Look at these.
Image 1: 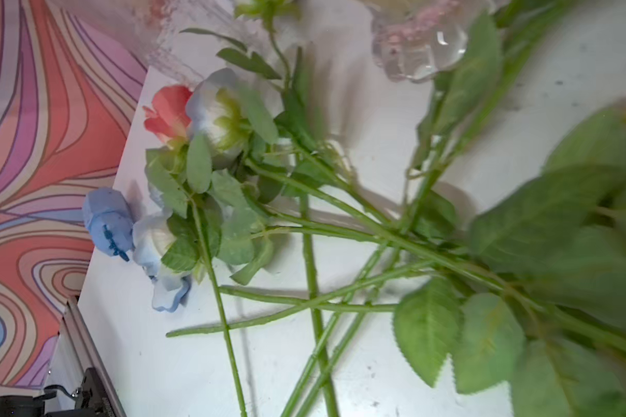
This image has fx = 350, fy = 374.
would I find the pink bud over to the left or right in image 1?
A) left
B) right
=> A) left
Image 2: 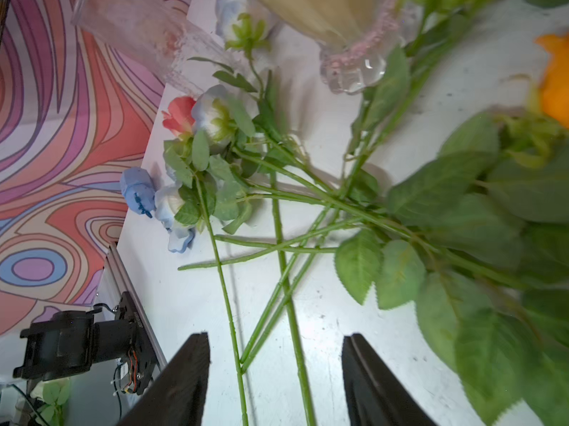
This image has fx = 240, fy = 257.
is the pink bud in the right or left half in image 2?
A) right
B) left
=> B) left
